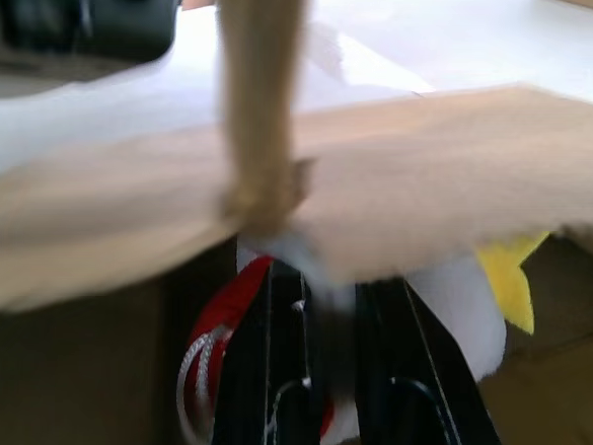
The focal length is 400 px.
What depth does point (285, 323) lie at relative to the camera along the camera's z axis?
0.07 meters

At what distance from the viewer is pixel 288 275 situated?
0.08m

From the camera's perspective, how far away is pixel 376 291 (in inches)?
2.93

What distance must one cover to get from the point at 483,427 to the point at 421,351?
0.043ft

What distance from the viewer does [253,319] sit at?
7.0 centimetres

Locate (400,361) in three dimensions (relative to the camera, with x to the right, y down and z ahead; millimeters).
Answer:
(16, 22, 63)

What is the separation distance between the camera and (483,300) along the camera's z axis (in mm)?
104

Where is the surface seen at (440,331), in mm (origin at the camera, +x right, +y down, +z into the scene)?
(25, 19, 69)

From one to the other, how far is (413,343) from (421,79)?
280mm

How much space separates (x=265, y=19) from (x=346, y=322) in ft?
0.18

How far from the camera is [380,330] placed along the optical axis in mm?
67

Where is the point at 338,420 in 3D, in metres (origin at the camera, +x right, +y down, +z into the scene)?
(0.008, 0.037, 0.075)

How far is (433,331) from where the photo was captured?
2.69 inches

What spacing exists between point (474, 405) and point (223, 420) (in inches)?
1.46

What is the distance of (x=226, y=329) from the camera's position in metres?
0.09

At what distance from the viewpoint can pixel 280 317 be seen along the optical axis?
0.07m
